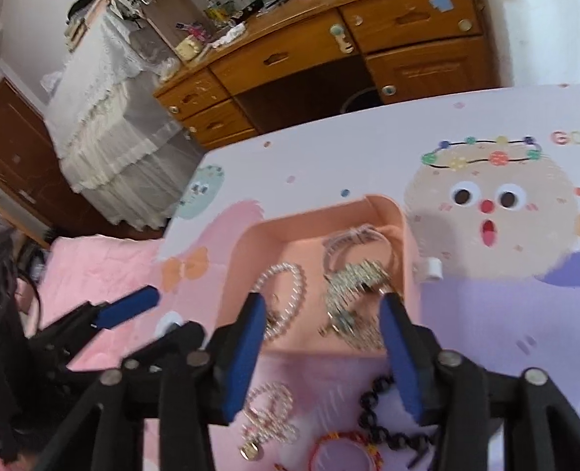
**Question:** Depth of the gold pendant located at column 251, row 450 from the viewer in cm?
**Answer:** 23.1 cm

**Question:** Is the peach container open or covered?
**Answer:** The peach container is open at the top.

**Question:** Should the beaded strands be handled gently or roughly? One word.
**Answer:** Gently

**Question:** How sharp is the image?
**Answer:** Somewhat soft and blurry

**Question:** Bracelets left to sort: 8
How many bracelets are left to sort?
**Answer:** 8 bracelets

**Question:** How far is the peach tray located at column 247, row 247 from the gold pendant located at column 251, row 450 in cm?
**Answer:** 20.8 cm

